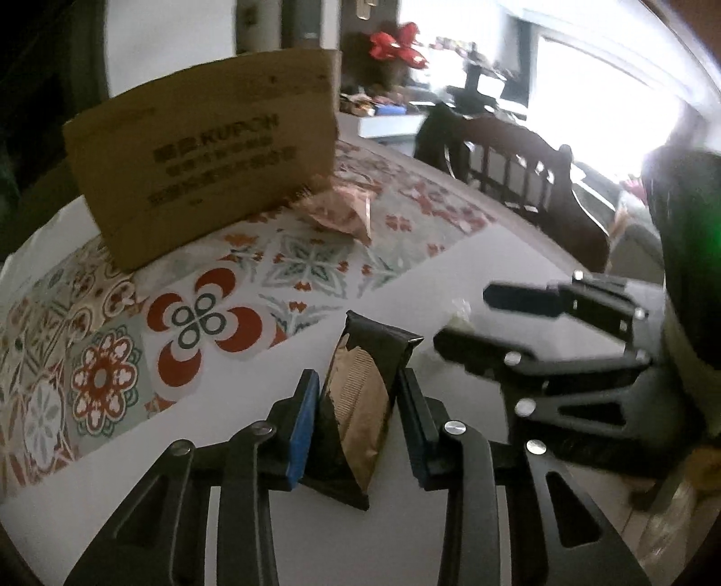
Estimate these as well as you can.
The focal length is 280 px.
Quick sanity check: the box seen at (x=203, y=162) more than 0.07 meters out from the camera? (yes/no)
Yes.
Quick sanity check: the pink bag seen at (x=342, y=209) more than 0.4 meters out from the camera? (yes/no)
No.
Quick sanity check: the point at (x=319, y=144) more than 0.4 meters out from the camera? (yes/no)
No.
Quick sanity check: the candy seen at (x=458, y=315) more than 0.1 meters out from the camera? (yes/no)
Yes.
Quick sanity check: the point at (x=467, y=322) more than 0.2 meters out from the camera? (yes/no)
No.
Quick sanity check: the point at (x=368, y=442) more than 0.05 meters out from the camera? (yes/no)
Yes.
